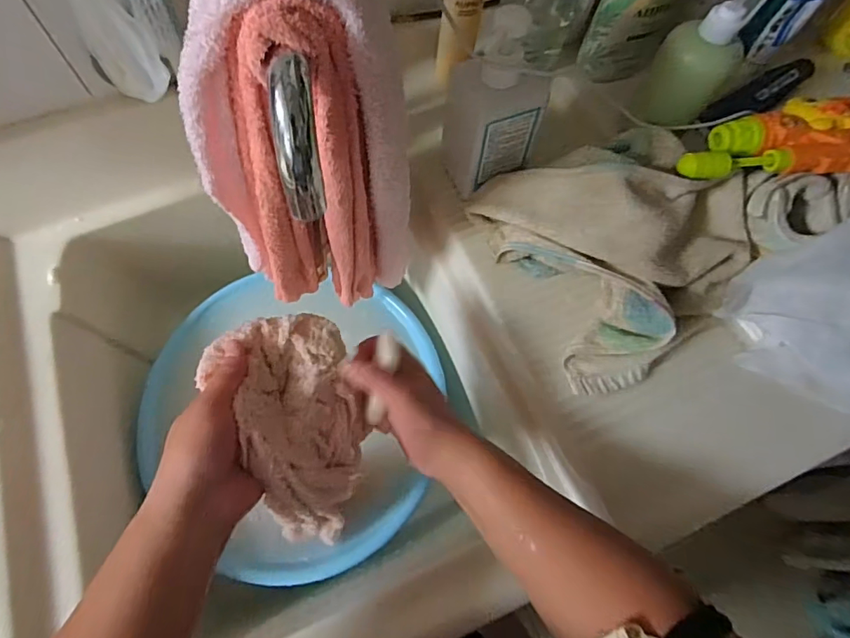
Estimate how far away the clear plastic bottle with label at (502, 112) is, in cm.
48.2
